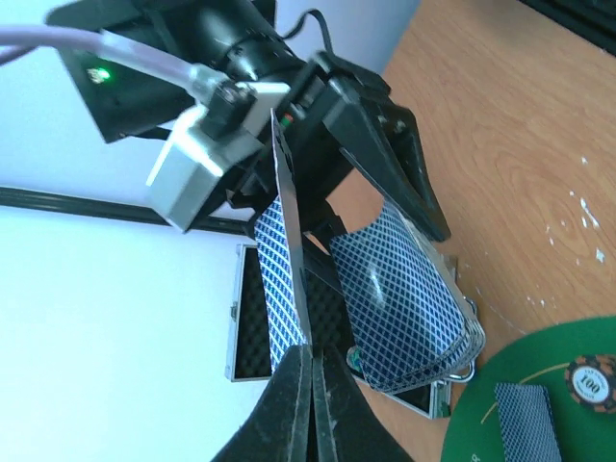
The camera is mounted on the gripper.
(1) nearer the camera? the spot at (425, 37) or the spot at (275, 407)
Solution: the spot at (275, 407)
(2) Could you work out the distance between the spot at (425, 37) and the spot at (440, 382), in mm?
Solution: 525 mm
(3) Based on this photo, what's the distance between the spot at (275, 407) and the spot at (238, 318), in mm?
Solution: 517 mm
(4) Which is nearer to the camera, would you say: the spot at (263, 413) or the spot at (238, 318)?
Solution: the spot at (263, 413)
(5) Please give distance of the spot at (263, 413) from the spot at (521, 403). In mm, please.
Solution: 424 mm
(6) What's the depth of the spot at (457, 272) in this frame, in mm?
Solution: 491 mm
